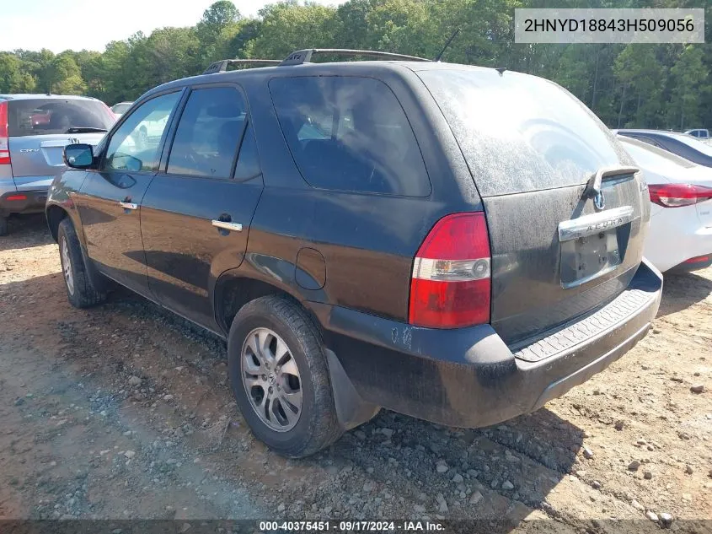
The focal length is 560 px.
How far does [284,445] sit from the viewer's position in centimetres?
273

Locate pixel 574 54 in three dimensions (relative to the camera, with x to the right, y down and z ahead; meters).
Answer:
(17.58, -17.11, 44.97)

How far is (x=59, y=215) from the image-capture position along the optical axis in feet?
17.1

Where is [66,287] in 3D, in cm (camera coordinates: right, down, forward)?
(-268, 19, 518)

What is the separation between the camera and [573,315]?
2.52 m

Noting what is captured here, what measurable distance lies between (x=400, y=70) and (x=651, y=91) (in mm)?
45925

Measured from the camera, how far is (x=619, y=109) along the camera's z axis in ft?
151

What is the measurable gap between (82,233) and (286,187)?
109 inches

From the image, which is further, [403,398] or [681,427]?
[681,427]

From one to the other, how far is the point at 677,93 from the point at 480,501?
45.6 metres

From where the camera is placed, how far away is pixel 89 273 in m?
4.72

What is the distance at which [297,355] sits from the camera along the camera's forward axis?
253 centimetres

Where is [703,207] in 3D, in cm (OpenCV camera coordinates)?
(299, -51, 480)

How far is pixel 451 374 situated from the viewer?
2.07 m

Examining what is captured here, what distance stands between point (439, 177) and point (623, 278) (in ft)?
4.39

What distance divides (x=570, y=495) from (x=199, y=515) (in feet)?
5.46

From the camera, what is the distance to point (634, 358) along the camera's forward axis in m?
3.85

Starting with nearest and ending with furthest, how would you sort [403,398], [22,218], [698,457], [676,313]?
[403,398] < [698,457] < [676,313] < [22,218]

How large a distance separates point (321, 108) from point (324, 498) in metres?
1.80

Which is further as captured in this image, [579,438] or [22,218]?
[22,218]

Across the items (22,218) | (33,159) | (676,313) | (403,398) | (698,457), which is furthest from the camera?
(22,218)

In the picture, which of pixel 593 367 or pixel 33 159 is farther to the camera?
pixel 33 159

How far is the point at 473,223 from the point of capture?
208cm
